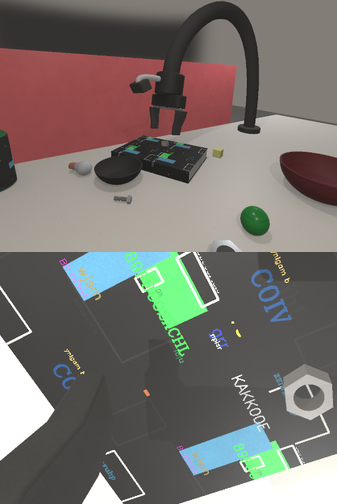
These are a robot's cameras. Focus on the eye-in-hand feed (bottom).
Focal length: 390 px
Advance the TCP 0.039 m along its approach direction: would it remain short of the book?
yes
